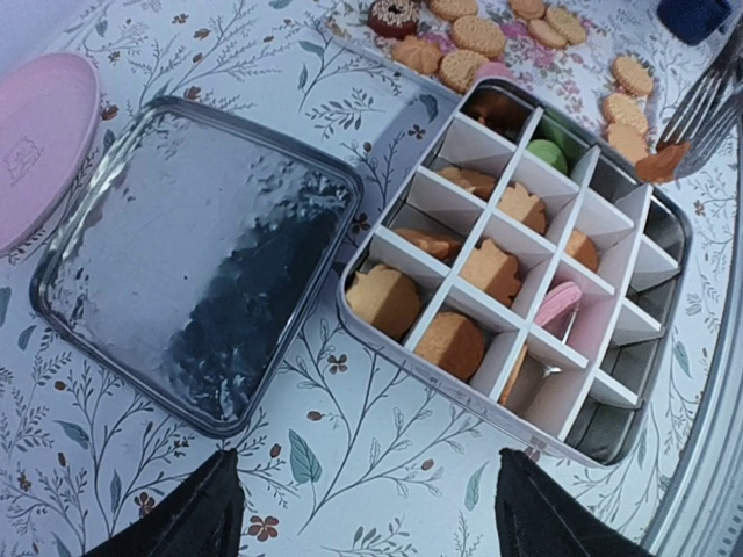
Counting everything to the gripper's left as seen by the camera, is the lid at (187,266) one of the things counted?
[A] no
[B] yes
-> B
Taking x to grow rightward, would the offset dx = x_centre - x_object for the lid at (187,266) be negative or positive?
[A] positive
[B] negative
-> A
